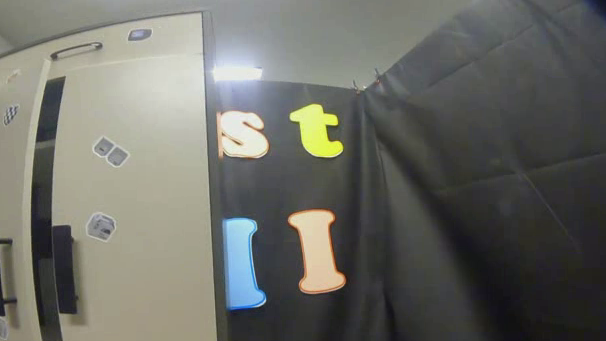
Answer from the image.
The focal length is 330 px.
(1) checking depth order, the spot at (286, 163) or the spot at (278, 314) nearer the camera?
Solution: Looking at the spot at (286, 163) and the spot at (278, 314), the camera sits closer to the spot at (278, 314).
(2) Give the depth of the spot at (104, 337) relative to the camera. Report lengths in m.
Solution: The estimated depth of the spot at (104, 337) from the camera is 0.343m.
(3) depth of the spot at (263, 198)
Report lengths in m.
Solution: The range from the camera to the spot at (263, 198) is 1.099m.
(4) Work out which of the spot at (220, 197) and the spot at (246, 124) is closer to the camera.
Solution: From the camera's viewpoint, the closer of the spot at (220, 197) and the spot at (246, 124) is the spot at (220, 197).
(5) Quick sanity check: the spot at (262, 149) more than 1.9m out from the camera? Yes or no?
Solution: no
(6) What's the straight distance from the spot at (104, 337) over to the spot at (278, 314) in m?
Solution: The distance of the spot at (104, 337) from the spot at (278, 314) is about 0.686m.
